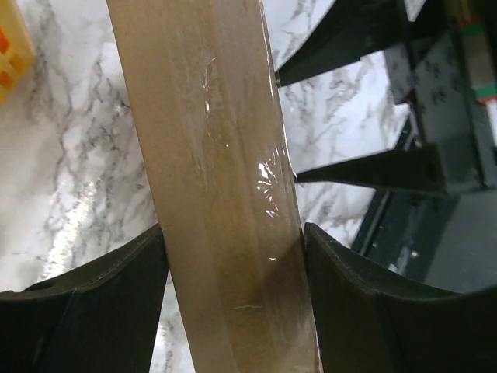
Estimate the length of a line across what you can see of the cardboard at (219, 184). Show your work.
Actual size ≈ 5.9 cm
Edges: (153, 197), (290, 171)
Apparent size = √((290 - 153)² + (197 - 171)²) = 139 px
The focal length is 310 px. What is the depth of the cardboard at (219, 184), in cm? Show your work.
Distance = focal length × actual size / apparent size = 310 × 5.9 / 139 = 13.2 cm
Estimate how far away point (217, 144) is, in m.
0.126
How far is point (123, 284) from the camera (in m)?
0.088
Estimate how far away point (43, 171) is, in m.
0.266
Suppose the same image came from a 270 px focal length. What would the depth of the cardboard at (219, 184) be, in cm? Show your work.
Distance = focal length × actual size / apparent size = 270 × 5.9 / 139 = 11.5 cm
